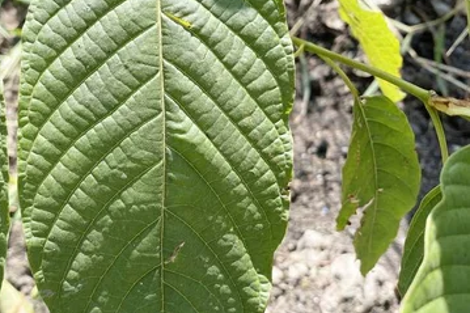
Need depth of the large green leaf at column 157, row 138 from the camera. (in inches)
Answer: In camera coordinates, the large green leaf at column 157, row 138 has a depth of 16.5 inches.
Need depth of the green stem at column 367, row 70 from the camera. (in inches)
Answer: In camera coordinates, the green stem at column 367, row 70 has a depth of 19.4 inches.
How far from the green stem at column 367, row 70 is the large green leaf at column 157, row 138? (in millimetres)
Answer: The large green leaf at column 157, row 138 and the green stem at column 367, row 70 are 115 millimetres apart.
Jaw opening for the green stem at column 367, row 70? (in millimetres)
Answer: To fit around the green stem at column 367, row 70, the fingers should spread 3 millimetres.
